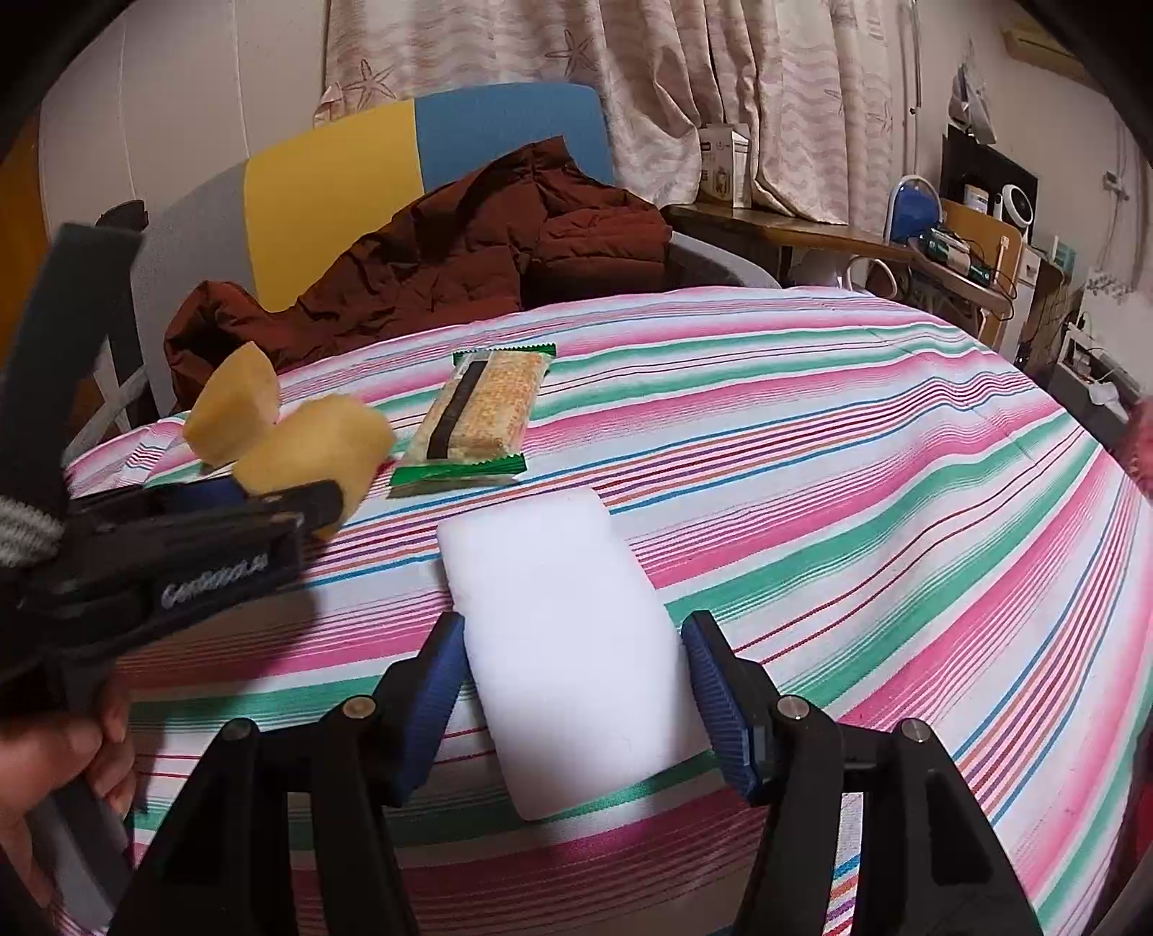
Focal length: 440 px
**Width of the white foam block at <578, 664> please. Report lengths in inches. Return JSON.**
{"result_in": 2.1}

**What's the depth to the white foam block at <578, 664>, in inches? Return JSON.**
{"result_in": 4.2}

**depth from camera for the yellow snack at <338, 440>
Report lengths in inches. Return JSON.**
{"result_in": 6.8}

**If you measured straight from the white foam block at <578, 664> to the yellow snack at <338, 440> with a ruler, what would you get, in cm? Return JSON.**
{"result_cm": 14.0}

